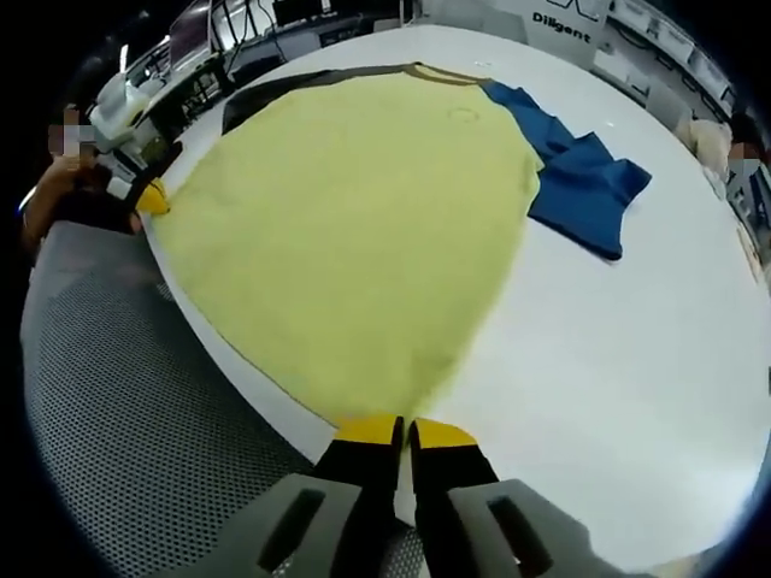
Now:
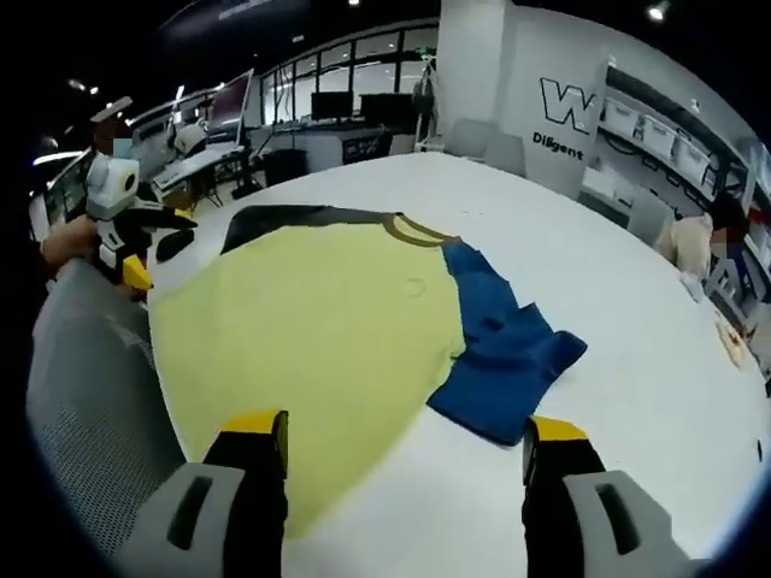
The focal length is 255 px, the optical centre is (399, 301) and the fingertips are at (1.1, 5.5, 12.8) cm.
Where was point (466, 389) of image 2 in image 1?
[559, 202]
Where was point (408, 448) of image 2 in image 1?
[526, 258]
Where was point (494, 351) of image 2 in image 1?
[571, 168]
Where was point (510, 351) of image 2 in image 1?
[585, 169]
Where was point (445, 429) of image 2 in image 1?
[553, 240]
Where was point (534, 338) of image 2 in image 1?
[601, 163]
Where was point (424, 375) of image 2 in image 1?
[517, 183]
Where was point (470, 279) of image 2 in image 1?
[519, 109]
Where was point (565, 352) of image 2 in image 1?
[633, 179]
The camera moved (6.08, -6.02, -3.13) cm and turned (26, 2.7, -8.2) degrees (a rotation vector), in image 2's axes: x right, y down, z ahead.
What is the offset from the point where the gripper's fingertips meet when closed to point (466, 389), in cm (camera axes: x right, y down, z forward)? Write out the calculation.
In image 1: (559, 202)
Lens distortion: too large to triangulate
Estimated depth ≈ 21.1 cm
Right of the camera ≈ 6.0 cm
Down from the camera ≈ 7.8 cm
Offset = (right, down, depth) − fingertips = (6.0, 7.8, 21.1) − (1.1, 5.5, 12.8) = (4.9, 2.3, 8.3) cm
Between the fingers? no
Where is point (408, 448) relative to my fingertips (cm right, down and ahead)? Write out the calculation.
In image 1: (526, 258)
Lens distortion: too large to triangulate
Estimated depth ≈ 17.3 cm
Right of the camera ≈ 0.7 cm
Down from the camera ≈ 11.3 cm
Offset = (right, down, depth) − fingertips = (0.7, 11.3, 17.3) − (1.1, 5.5, 12.8) = (-0.4, 5.8, 4.5) cm
Between the fingers? no
